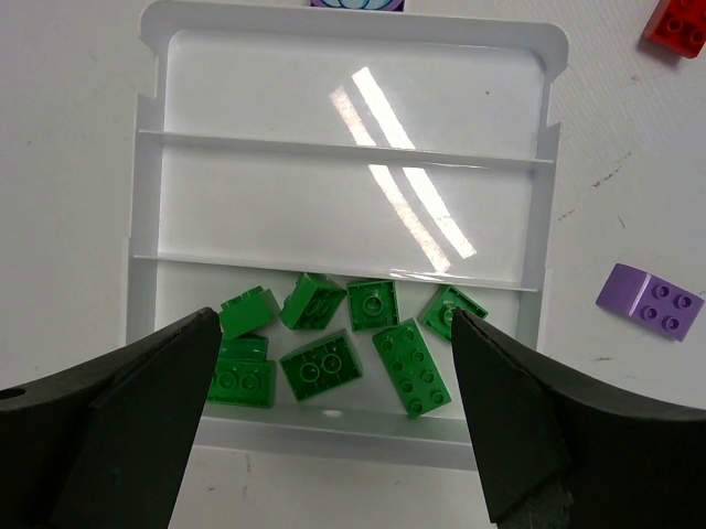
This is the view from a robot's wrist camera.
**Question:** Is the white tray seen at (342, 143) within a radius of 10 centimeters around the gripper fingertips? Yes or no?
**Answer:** no

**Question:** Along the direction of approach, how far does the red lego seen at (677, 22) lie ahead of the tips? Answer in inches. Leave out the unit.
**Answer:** 8.2

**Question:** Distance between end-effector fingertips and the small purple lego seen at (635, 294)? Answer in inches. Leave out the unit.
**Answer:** 9.3

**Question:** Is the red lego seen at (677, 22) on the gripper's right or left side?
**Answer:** right

